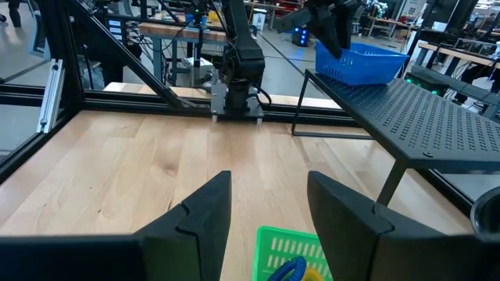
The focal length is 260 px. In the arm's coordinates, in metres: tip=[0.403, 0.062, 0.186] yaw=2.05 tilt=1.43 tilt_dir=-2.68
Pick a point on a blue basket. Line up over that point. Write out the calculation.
Blue basket: at (369, 65)
Where the gripper would land: below the image
Error right in the image ≈ 0.193 m
Error up in the image ≈ 0.349 m
Image right, in the arm's axes = (cos(yaw), sin(yaw)) = (cos(2.05), sin(2.05)) = (-0.461, 0.887)
Image up, in the arm's axes = (-sin(yaw), cos(yaw)) = (-0.887, -0.461)
Move = error right * image right + error up * image up = 0.193 * (-0.461, 0.887) + 0.349 * (-0.887, -0.461) = (-0.399, 0.010) m
New position = tip + move = (0.403, 0.062) + (-0.399, 0.010) = (0.004, 0.072) m
Length of the move = sqrt((-0.399)^2 + 0.010^2) = 0.399 m
Lined up before moving (within 0.02 m)? 0.399 >= 0.02, so no
